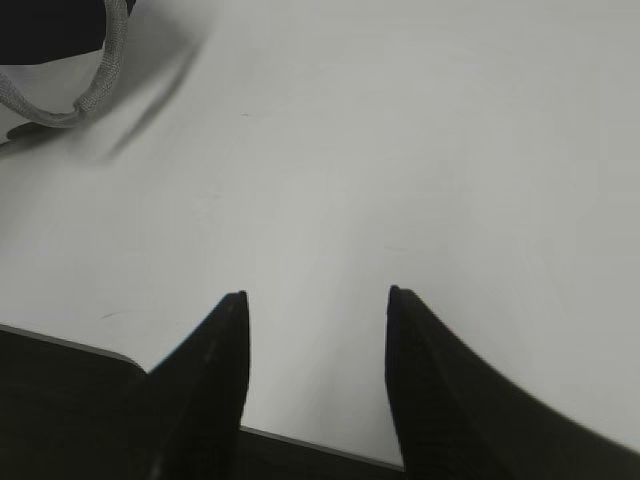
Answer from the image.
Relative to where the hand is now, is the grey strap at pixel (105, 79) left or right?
left
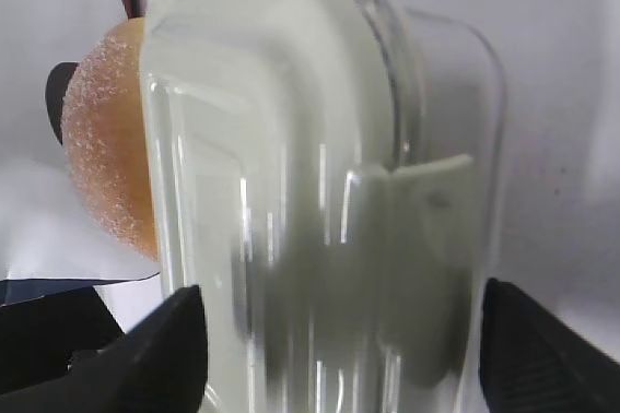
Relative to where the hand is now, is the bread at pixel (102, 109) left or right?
left
